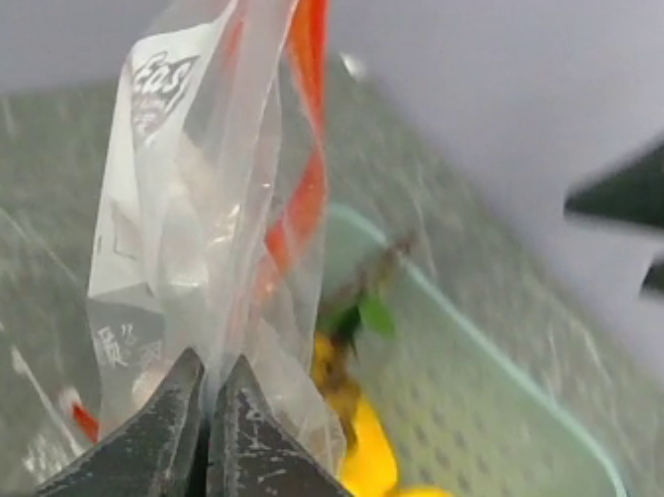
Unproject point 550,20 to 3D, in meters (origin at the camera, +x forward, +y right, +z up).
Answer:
(0.910, 0.243, 0.256)

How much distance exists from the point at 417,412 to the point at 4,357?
0.30 metres

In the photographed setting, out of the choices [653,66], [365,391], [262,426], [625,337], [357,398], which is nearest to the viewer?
[262,426]

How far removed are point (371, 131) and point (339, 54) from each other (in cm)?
15.0

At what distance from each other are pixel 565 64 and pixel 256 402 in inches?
34.39

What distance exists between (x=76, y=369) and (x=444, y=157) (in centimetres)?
62.9

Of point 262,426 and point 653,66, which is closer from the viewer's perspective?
point 262,426

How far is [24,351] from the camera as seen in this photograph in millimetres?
551

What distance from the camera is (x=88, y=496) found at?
0.08m

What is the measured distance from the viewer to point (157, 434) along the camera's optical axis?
0.316ft

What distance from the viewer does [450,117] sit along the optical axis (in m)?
1.03

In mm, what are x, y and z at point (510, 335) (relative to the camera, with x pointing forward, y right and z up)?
(819, 181, -90)

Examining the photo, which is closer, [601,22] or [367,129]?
[601,22]

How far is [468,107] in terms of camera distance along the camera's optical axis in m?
1.01

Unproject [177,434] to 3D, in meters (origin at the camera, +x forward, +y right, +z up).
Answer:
(0.097, -0.020, -0.024)

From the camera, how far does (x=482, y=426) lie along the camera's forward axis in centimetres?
53.5

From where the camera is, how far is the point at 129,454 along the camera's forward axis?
8.9 centimetres

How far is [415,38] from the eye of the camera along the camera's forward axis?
1.04 m

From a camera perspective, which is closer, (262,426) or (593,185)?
(262,426)

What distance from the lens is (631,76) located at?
864mm

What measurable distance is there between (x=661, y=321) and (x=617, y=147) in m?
0.20

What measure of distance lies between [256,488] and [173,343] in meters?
0.06

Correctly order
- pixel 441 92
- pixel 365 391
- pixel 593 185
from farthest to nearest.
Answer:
pixel 441 92
pixel 365 391
pixel 593 185
